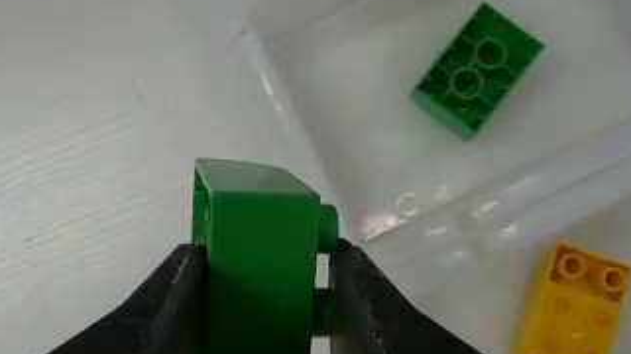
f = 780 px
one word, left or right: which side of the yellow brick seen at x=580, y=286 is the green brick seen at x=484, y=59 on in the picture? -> Left.
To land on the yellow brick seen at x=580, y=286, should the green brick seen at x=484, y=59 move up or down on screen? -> Down.
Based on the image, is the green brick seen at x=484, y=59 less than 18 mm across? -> Nope.
